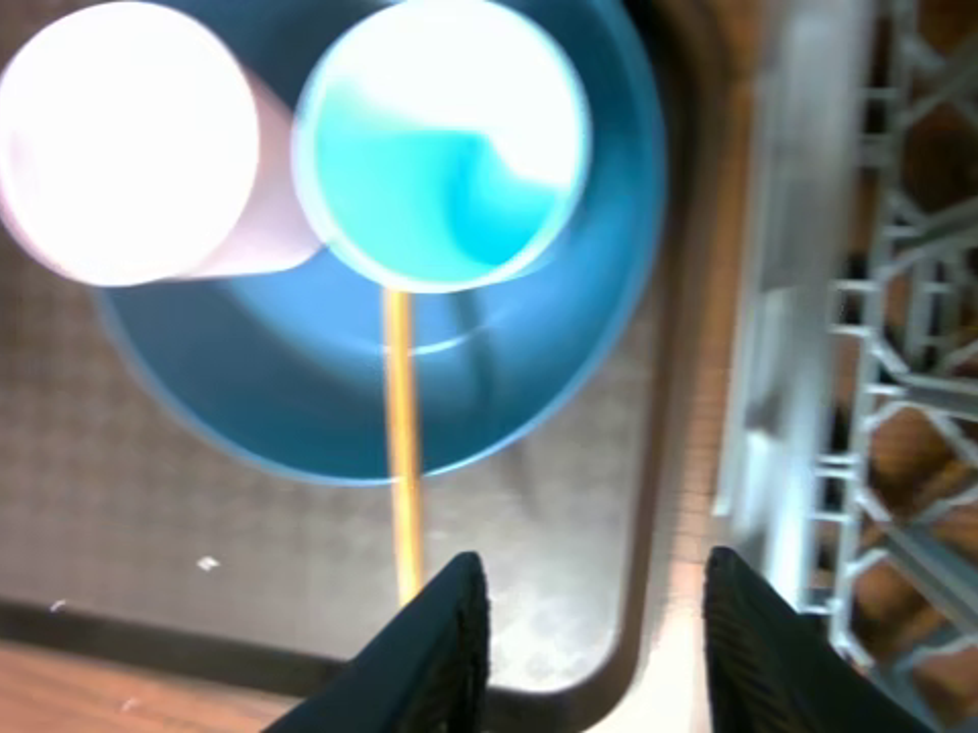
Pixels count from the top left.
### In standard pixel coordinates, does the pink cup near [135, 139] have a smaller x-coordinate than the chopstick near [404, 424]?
Yes.

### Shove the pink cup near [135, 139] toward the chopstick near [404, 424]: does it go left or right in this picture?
Right.

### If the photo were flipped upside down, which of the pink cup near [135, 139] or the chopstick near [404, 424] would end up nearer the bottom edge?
The pink cup.

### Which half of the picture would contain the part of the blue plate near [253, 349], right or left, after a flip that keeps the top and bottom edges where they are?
Right.

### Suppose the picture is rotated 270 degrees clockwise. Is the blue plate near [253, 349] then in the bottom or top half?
Bottom.

